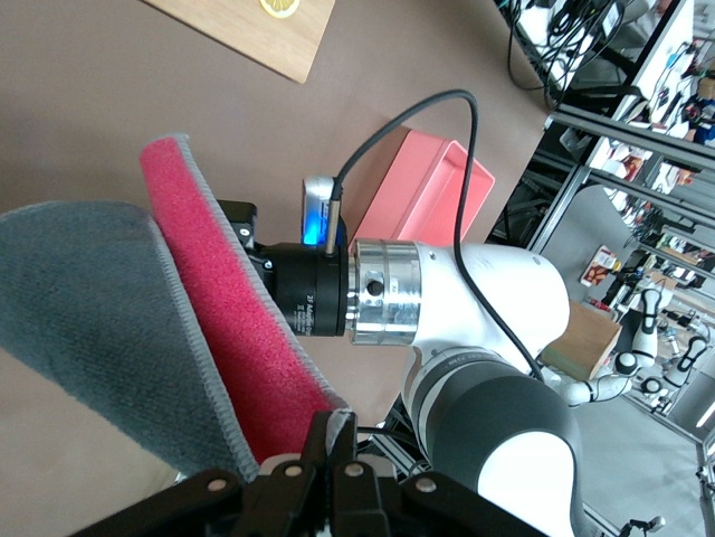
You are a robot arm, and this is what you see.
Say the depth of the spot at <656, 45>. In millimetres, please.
About 1624 mm.
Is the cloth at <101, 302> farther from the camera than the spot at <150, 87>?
No.
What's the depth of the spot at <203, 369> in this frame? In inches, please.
About 7.0 in.
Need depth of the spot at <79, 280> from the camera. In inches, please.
About 8.3 in.
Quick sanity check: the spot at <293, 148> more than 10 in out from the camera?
Yes.
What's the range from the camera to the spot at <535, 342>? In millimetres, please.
About 371 mm.
